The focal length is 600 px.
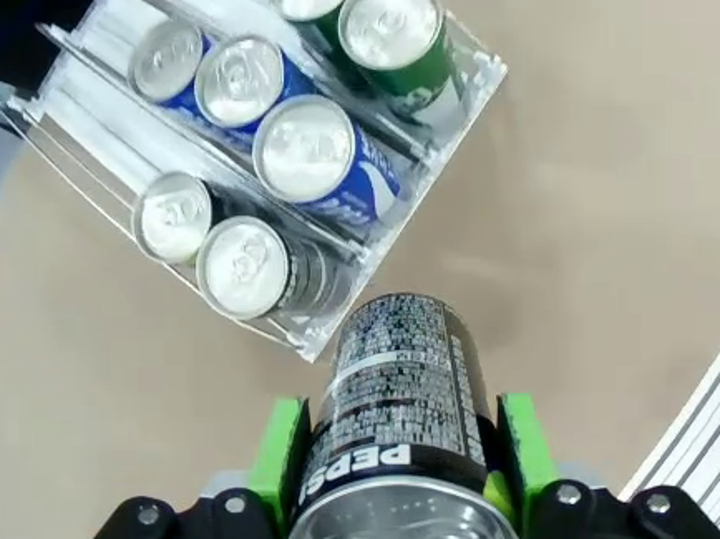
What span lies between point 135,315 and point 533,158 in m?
0.33

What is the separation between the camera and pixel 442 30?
0.27 metres

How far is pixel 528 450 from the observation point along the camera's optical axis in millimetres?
122

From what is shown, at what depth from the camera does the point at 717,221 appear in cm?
35.2

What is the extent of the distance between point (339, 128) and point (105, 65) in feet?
1.08

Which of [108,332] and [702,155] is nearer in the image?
[702,155]

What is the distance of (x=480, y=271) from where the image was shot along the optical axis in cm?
39.5

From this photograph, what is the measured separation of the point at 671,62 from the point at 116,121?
1.471 ft

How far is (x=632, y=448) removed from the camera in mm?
358

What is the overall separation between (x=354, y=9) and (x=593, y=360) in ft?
0.87

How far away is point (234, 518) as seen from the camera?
0.10 m

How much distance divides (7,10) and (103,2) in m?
0.13

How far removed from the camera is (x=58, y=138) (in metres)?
0.50

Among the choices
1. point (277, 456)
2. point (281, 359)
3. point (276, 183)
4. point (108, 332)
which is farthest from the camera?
point (108, 332)

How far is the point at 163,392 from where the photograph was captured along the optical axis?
45.6cm

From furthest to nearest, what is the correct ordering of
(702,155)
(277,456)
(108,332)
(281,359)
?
(108,332), (281,359), (702,155), (277,456)

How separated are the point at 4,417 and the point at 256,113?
43.4 cm

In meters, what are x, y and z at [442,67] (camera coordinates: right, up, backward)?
(0.042, 0.105, -0.295)

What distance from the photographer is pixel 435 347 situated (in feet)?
0.52

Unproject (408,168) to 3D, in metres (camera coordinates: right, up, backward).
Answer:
(0.033, 0.069, -0.400)

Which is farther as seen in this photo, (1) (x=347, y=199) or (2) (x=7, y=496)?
(2) (x=7, y=496)

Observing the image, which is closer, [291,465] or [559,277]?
[291,465]

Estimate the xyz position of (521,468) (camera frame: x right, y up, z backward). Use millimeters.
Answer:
(33, -41, -116)
